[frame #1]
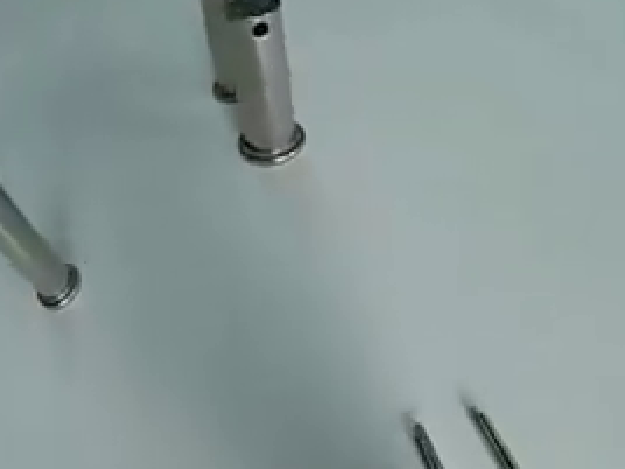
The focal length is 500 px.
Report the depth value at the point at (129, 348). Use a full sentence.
By my estimate, the point at (129, 348) is 0.155 m from the camera.
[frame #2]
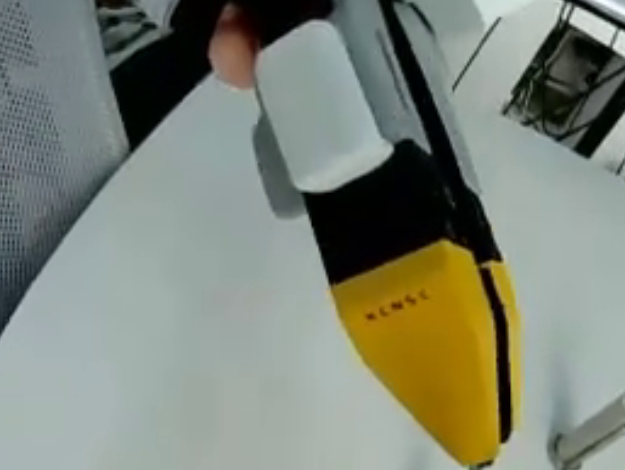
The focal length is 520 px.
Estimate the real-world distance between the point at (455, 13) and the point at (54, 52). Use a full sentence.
The real-world distance between the point at (455, 13) and the point at (54, 52) is approximately 0.238 m.
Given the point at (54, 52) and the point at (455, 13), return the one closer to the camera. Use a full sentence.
The nearer to the camera, of the point at (54, 52) and the point at (455, 13), is the point at (455, 13).
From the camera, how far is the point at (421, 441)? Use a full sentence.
The camera is separated from the point at (421, 441) by 0.248 m.
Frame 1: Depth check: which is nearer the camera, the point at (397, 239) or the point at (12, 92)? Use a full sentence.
Measured from the camera, the closer of the point at (397, 239) and the point at (12, 92) is the point at (397, 239).
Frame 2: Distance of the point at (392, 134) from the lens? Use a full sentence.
The distance from the camera to the point at (392, 134) comes out to 0.098 m.
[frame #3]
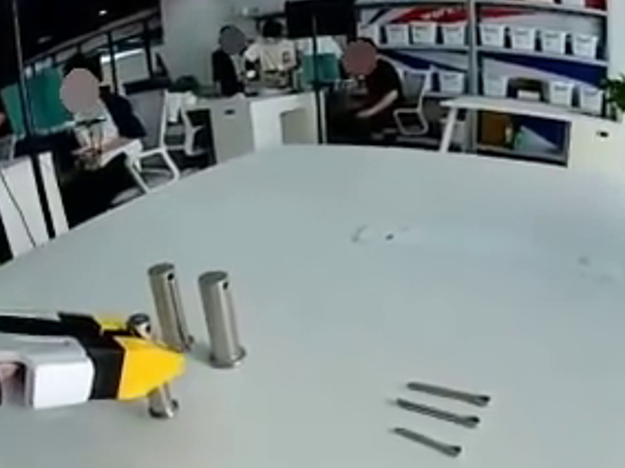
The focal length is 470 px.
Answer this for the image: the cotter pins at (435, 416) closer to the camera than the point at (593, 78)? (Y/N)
Y
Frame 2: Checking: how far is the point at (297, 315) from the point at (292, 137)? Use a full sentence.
The point at (292, 137) lies at a distance from the point at (297, 315) of about 0.196 m.
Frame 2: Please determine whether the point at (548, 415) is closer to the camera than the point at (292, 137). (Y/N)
N
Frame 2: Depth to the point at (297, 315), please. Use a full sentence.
From where the picture was taken, the point at (297, 315) is about 0.286 m away.
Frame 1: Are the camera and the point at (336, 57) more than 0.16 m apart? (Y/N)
Y
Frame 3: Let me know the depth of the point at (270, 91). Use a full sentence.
Looking through the camera, the point at (270, 91) is about 4.351 m away.
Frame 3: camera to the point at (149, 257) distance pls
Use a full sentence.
The point at (149, 257) has a depth from the camera of 0.518 m.
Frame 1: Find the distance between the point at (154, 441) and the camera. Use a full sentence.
The estimated depth of the point at (154, 441) from the camera is 0.136 m.
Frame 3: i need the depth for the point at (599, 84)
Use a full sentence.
From where the picture was taken, the point at (599, 84) is about 4.191 m away.
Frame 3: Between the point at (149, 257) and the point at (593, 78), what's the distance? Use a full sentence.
From the point at (149, 257) to the point at (593, 78) it is 5.231 m.
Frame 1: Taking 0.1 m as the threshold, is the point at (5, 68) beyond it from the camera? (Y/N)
Y
